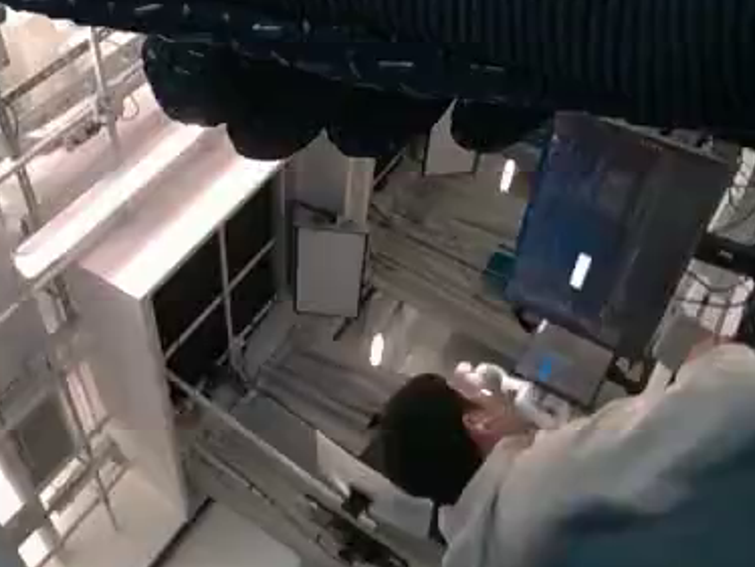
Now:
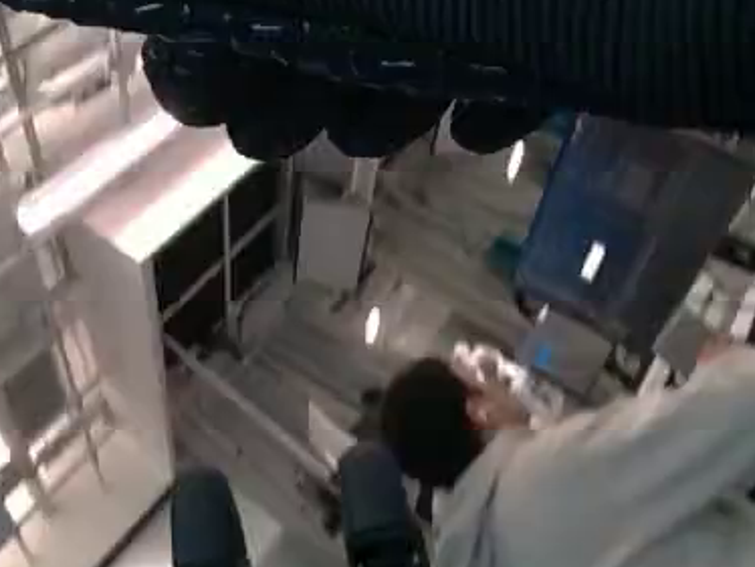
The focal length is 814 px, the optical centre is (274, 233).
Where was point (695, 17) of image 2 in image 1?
on the gripper
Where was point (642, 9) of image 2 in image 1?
on the gripper
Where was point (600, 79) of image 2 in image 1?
on the gripper
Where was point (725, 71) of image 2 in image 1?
on the gripper
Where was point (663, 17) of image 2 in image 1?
on the gripper
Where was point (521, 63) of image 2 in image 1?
on the gripper
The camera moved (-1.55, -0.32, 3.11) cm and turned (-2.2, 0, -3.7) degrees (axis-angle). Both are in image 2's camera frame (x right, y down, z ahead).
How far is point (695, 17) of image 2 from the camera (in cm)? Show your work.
In image 1: it moves with the camera, so can't triangulate
Estimated depth ≈ 5.7 cm
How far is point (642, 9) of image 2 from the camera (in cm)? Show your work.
In image 1: it moves with the camera, so can't triangulate
Estimated depth ≈ 5.8 cm
